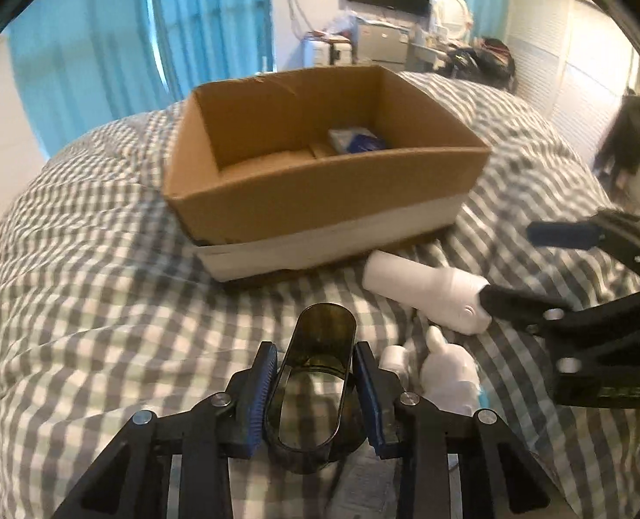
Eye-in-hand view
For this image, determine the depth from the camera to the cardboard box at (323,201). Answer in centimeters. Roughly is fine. 15 cm
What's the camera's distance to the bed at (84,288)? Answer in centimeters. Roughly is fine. 13 cm
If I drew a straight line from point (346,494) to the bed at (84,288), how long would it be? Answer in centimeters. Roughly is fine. 20 cm
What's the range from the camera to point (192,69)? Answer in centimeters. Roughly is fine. 157 cm
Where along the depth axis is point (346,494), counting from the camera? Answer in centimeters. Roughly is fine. 9 cm
